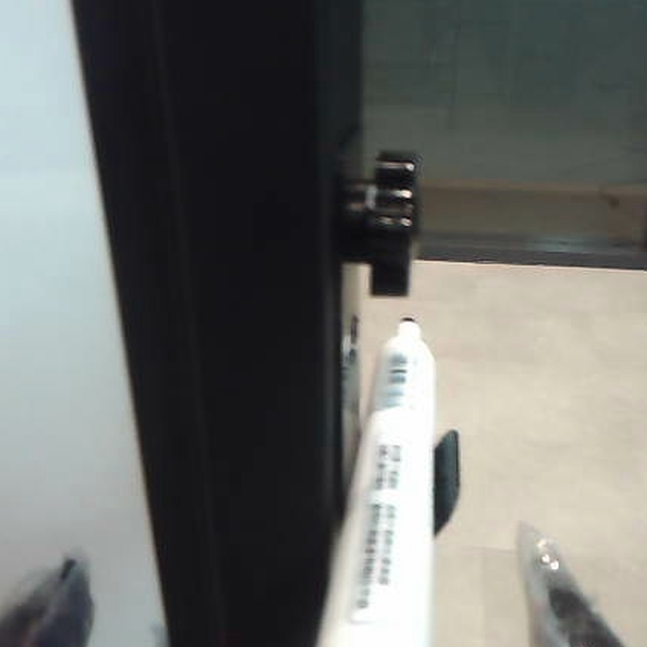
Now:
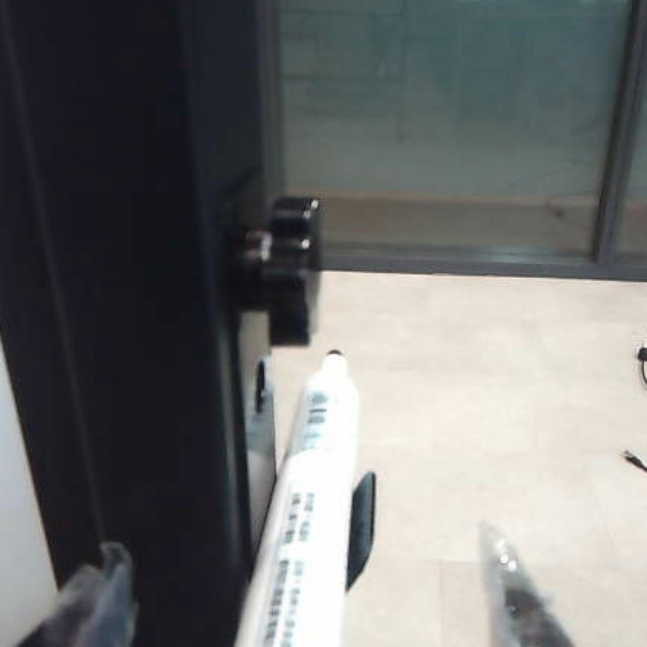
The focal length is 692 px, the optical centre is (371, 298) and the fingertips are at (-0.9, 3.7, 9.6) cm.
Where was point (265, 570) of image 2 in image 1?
[357, 512]
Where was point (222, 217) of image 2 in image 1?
[335, 166]
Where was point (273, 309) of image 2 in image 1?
[375, 259]
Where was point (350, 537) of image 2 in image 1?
[435, 489]
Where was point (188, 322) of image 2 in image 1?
[300, 268]
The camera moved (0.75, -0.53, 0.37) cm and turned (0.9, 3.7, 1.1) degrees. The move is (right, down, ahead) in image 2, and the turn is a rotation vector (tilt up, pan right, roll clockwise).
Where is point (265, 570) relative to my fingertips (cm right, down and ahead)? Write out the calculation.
Match in image 1: (357, 512)
Lens distortion: small
Without the rotation = (357, 512) rotated by (-0.9, -3.7, -1.1) degrees = (316, 525)
Parallax in x = 316 − 265 = 51 px
Pixels from centre = 316 − 371 = -55 px
Depth = (focal length × move right − pixels from centre × move ahead) ÷ parallax = (692 × 0.75 − (-55) × 0.37) ÷ 51 = (519 − (-20.35)) ÷ 51 = 539.35 ÷ 51 = 10.6 cm
Right of the camera = (x − centre x) × depth ÷ focal length = (265 − 371) × 10.6 ÷ 692 = -1.6 cm
Down from the camera = (y − centre y) × depth ÷ focal length = (570 − 298) × 10.6 ÷ 692 = 4.2 cm
From the fingertips = (right, down, depth) − fingertips = (-1.6, 4.2, 10.6) − (-0.9, 3.7, 9.6) = (-0.7, 0.5, 1.0) cm
Would closing now pinch that exact spot? maybe
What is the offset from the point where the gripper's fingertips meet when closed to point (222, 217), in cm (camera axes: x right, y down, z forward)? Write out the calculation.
Match in image 1: (335, 166)
Lens distortion: small
Without the rotation = (335, 166) rotated by (-0.9, -3.7, -1.1) degrees = (288, 178)
Parallax in x = 288 − 222 = 66 px
Pixels from centre = 288 − 371 = -83 px
Depth = (focal length × move right − pixels from centre × move ahead) ÷ parallax = (692 × 0.75 − (-83) × 0.37) ÷ 66 = (519 − (-30.71)) ÷ 66 = 549.71 ÷ 66 = 8.3 cm
Right of the camera = (x − centre x) × depth ÷ focal length = (222 − 371) × 8.3 ÷ 692 = -1.8 cm
Down from the camera = (y − centre y) × depth ÷ focal length = (217 − 298) × 8.3 ÷ 692 = -1.0 cm
From the fingertips = (right, down, depth) − fingertips = (-1.8, -1.0, 8.3) − (-0.9, 3.7, 9.6) = (-0.9, -4.7, -1.3) cm
Would closing now pinch that exact spot? no
